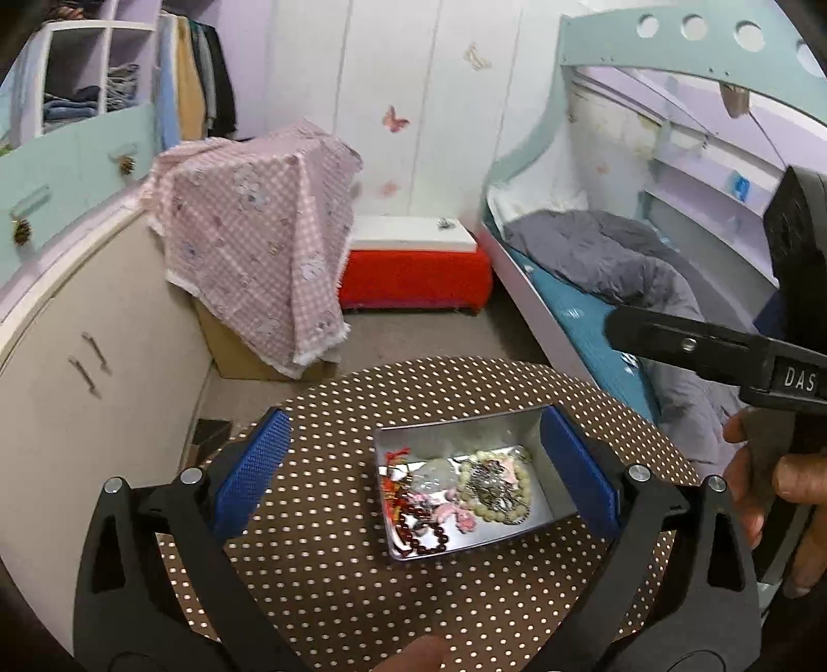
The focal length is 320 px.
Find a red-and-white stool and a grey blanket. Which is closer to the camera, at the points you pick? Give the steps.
Red-and-white stool: at (406, 262), depth ≈ 133.3 cm
Grey blanket: at (578, 246), depth ≈ 118.2 cm
Comparison: 118.2 < 133.3
Closer to the camera: grey blanket
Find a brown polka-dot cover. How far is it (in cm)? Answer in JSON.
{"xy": [311, 554], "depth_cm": 18.0}
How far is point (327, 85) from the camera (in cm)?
108.5
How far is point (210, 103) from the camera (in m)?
0.801
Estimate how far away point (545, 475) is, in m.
0.230
